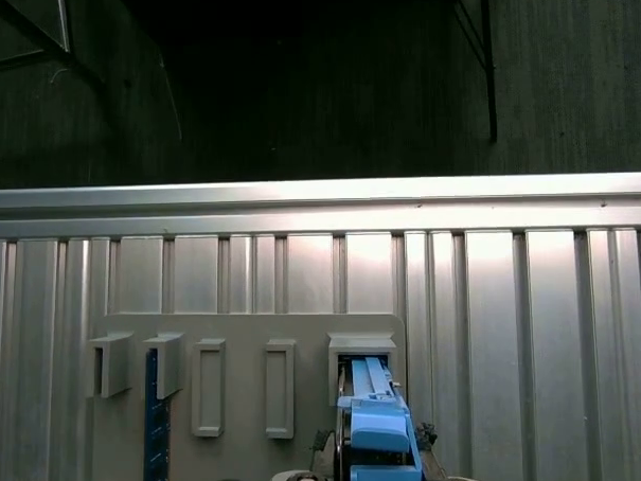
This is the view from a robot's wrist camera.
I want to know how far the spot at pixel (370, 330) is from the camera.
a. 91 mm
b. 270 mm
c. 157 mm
b
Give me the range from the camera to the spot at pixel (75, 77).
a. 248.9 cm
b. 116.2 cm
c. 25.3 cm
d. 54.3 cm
b
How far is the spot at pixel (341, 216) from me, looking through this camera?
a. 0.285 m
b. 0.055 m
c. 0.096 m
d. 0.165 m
a
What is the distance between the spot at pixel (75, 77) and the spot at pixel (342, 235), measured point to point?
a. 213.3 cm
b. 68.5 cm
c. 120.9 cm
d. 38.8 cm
c
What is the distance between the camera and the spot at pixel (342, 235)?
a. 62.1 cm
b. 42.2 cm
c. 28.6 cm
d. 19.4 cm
c
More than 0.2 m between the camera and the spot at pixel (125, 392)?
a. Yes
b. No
a
